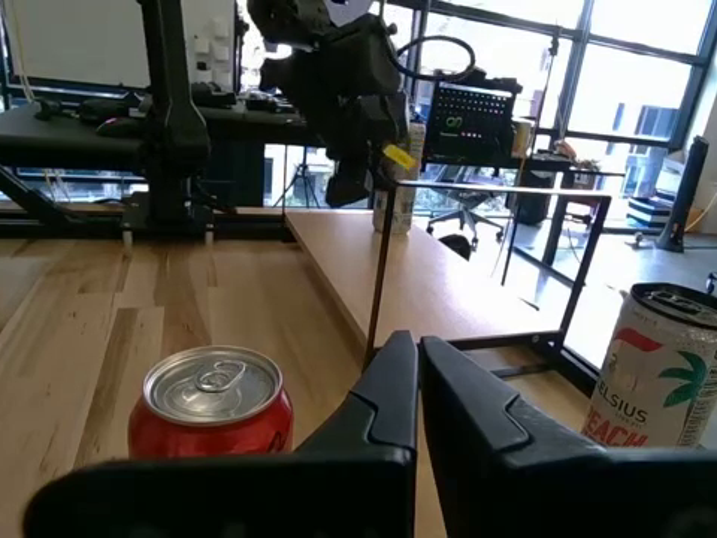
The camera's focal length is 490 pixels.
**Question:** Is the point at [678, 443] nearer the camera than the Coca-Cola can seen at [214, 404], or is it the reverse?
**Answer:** The Coca-Cola can seen at [214, 404]

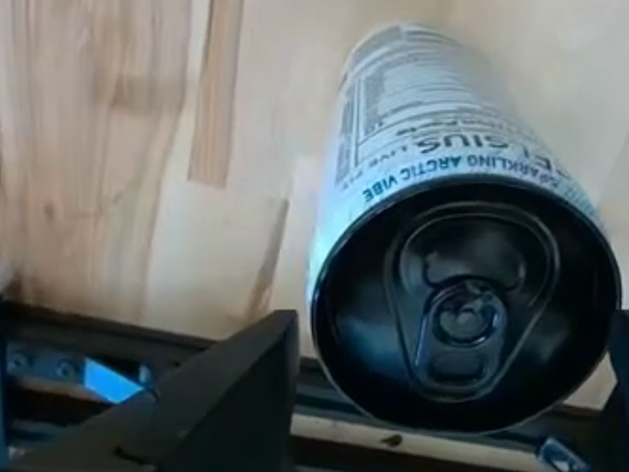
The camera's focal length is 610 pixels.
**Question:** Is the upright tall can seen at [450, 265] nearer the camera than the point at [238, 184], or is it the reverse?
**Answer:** The upright tall can seen at [450, 265]

